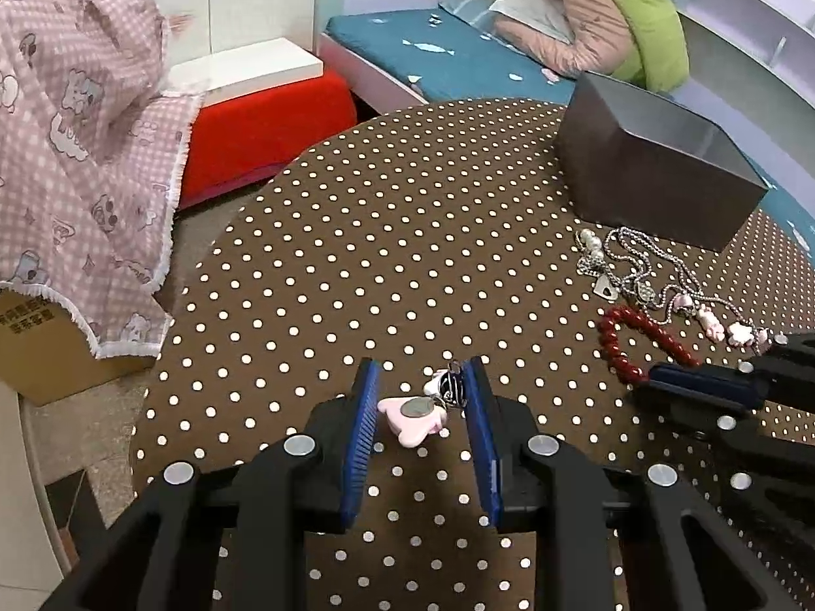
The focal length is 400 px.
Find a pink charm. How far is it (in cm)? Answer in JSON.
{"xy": [414, 418], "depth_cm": 11.9}
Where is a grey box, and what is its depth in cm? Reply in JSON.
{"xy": [642, 161], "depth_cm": 20.2}
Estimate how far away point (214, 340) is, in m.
0.150
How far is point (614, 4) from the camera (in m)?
0.980
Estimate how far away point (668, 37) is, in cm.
100.8
